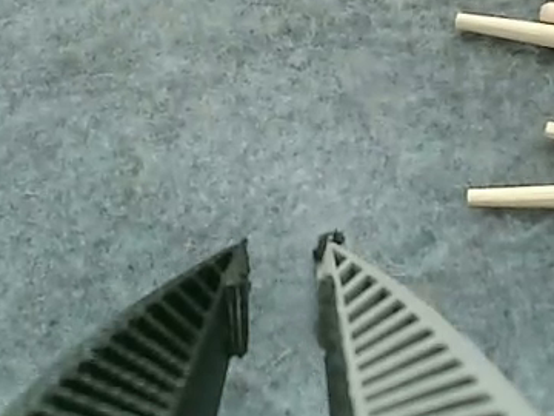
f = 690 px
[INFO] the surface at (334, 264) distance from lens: 128 mm
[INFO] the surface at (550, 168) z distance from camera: 167 mm
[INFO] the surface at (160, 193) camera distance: 198 mm
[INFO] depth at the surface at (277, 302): 177 mm
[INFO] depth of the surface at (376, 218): 176 mm
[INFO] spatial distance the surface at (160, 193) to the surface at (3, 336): 60 mm
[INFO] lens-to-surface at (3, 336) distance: 201 mm
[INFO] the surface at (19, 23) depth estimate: 239 mm
